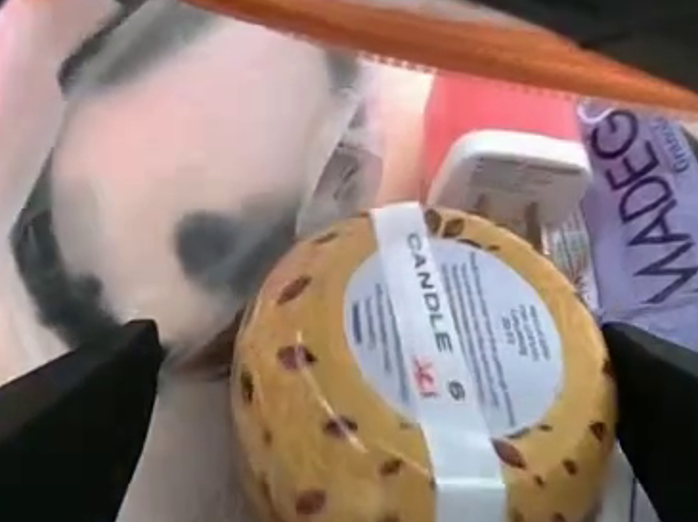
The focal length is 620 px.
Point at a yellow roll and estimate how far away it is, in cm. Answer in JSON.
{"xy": [337, 463], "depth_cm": 8.2}
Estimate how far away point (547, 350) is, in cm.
9.4
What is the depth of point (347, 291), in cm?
9.5
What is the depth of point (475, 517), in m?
0.079
